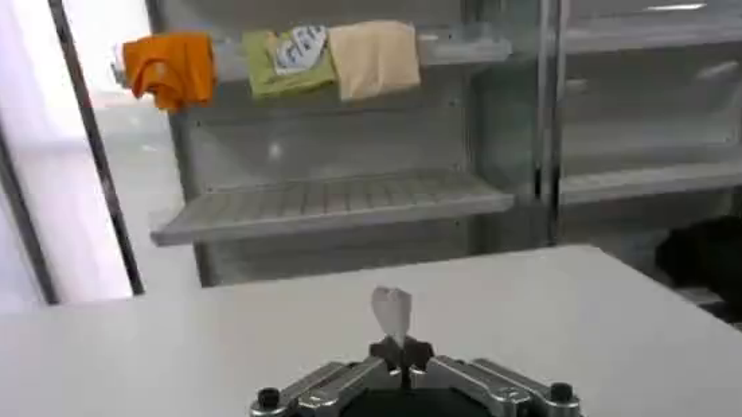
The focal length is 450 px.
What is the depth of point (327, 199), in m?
1.222
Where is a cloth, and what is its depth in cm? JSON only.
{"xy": [374, 47], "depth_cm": 99.5}
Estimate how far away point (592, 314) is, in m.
0.438
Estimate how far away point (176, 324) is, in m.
0.479
